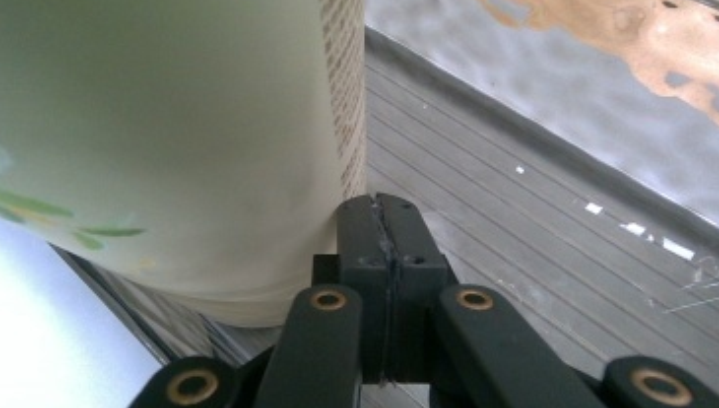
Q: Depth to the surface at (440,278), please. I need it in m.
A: 0.080
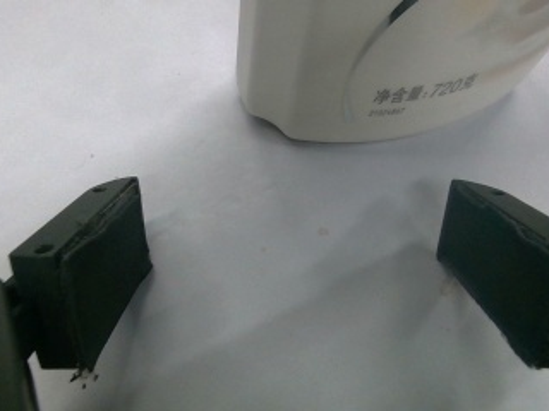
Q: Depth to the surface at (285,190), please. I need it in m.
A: 0.114
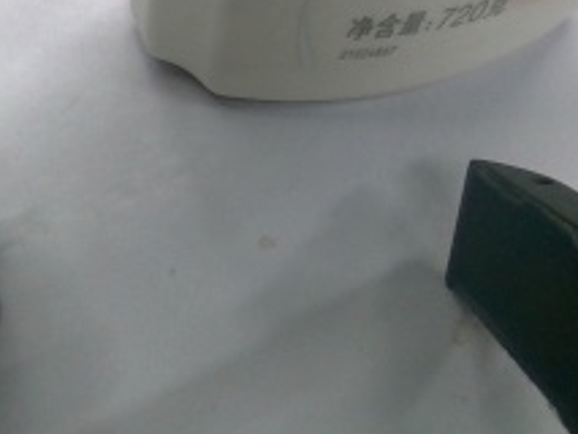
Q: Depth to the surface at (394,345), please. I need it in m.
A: 0.107
